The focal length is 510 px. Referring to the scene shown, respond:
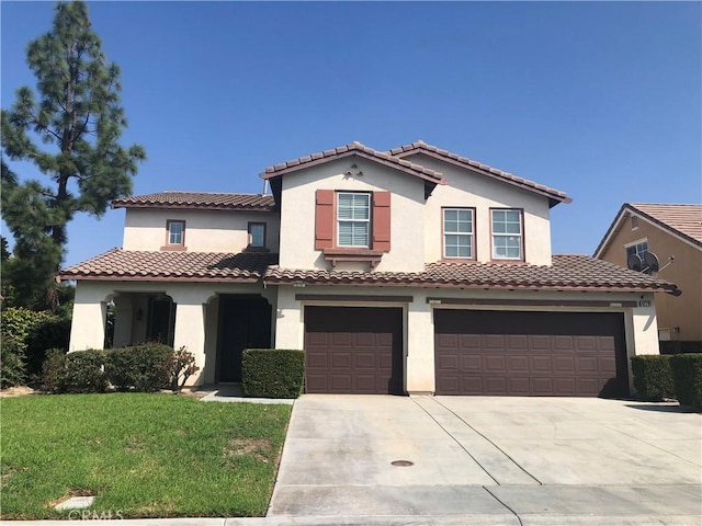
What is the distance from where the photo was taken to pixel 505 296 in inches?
561

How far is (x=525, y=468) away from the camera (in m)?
7.12

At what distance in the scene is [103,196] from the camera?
20.3 metres

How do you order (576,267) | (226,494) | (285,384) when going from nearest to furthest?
(226,494)
(285,384)
(576,267)

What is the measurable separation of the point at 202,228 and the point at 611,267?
537 inches

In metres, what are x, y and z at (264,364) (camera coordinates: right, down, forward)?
(-2.12, 2.50, 12.55)

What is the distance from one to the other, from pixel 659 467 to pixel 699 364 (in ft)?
18.4

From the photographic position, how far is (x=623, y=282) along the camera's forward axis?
46.9 ft

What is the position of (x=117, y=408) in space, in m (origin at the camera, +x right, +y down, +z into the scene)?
(-4.66, 2.91, 10.17)

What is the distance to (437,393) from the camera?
1383 centimetres

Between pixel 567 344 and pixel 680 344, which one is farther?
pixel 680 344

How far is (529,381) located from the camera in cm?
1405

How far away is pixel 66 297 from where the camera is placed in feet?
66.9

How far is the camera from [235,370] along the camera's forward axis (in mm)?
15969

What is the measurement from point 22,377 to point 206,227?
703 cm

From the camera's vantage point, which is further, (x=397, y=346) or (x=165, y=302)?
(x=165, y=302)

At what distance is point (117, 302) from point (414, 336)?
9391 mm

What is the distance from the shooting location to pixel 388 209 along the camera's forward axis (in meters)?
14.6

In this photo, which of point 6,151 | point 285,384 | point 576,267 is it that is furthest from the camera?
point 6,151

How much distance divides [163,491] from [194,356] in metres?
8.74

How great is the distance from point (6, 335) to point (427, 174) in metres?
12.8

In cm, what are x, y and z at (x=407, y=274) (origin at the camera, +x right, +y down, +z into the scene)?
(157, 32, 1416)

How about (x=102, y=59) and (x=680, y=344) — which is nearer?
(x=680, y=344)
